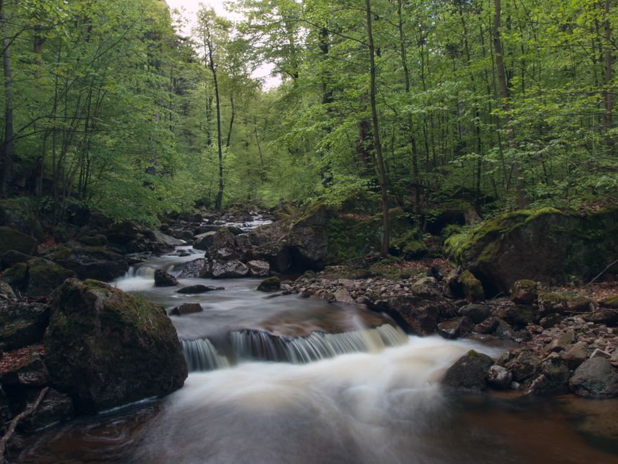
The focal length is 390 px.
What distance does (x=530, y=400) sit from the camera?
5.63 m

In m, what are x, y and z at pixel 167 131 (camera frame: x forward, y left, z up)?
(14.83, 5.49, 3.91)

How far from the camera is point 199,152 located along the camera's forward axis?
34449 mm

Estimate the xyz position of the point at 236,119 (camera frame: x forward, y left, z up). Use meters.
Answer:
(38.76, 7.39, 11.34)

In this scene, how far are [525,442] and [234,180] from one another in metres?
28.7

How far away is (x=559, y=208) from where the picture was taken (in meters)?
9.81

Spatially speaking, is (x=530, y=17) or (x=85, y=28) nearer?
(x=530, y=17)

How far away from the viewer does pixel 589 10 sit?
9.43 meters

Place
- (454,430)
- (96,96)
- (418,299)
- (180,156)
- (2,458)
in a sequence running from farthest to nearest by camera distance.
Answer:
(180,156) > (96,96) > (418,299) > (454,430) > (2,458)

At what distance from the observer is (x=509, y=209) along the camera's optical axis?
11842mm

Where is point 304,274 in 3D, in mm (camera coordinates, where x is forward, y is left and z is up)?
(13182, 180, -1444)

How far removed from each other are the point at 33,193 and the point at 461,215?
52.2 feet

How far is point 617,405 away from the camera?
5175 mm

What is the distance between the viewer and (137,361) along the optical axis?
5.57 meters

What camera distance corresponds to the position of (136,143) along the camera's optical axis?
14430 millimetres

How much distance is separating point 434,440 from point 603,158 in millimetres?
6799

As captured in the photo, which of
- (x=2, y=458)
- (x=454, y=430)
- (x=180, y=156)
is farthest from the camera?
(x=180, y=156)

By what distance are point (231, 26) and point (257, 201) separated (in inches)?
877

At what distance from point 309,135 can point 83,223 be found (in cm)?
1044

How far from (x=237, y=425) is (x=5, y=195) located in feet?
41.0

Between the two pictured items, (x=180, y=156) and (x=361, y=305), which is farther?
(x=180, y=156)

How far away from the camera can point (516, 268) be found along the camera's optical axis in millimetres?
9291

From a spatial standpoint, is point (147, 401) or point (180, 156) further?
point (180, 156)
